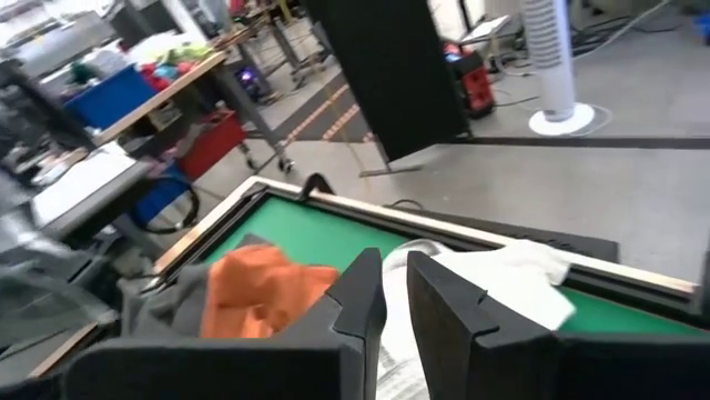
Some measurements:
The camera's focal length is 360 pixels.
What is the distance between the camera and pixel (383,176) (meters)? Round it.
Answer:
2.5 meters
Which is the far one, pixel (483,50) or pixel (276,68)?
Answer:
Pixel (276,68)
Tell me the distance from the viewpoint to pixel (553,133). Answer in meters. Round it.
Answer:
2.0 meters
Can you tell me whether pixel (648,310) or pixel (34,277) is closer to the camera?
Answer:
Pixel (648,310)
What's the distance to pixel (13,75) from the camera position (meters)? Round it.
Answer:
1.2 meters
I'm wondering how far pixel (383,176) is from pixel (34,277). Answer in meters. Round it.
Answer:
2.1 meters
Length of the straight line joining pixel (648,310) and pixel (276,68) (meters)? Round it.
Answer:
6.2 meters
